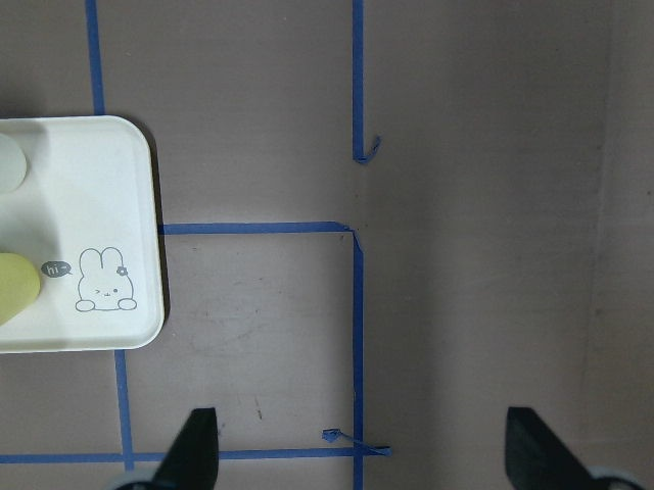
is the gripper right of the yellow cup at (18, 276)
Yep.
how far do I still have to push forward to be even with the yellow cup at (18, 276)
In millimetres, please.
265 millimetres.
